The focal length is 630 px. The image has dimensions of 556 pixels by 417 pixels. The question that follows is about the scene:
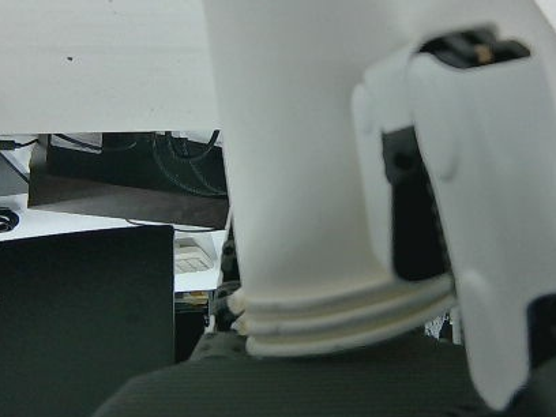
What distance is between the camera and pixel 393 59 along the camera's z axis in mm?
121

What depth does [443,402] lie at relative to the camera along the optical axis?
9.2 cm

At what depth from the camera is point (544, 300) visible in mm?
81

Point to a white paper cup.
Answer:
(337,70)

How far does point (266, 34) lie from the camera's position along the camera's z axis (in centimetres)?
15.1

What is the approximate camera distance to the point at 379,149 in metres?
0.124

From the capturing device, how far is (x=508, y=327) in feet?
0.274

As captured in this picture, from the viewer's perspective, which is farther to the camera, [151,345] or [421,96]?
[151,345]

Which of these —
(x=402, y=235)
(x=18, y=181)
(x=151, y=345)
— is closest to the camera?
(x=402, y=235)

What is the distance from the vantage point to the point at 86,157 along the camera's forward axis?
0.651 meters

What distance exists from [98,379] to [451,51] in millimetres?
581

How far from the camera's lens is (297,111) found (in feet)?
0.470

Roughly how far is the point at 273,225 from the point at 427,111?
0.177 feet

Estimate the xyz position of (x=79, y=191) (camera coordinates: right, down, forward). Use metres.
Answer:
(-0.201, -0.018, 0.661)

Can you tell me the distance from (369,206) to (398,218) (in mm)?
12

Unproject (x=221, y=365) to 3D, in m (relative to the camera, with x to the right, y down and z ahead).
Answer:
(-0.008, 0.024, 0.098)

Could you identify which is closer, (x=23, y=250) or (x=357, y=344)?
(x=357, y=344)

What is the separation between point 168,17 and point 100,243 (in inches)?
12.90
